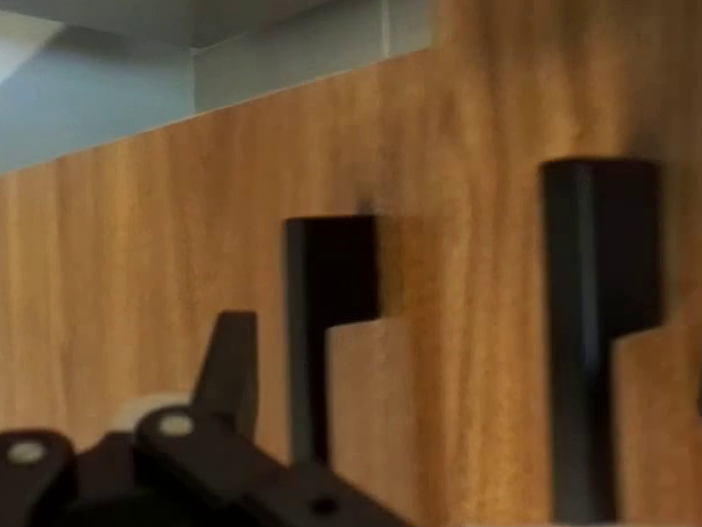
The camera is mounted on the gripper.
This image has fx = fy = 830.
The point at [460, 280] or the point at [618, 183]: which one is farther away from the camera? point at [460, 280]
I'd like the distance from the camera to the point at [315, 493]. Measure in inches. 3.7
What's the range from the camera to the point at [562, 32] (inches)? 9.2
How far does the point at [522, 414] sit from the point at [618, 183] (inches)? 3.0
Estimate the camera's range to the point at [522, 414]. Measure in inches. 9.6
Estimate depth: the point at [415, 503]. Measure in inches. 10.7
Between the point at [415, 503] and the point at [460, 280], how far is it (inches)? 2.9
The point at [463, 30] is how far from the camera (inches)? 10.1
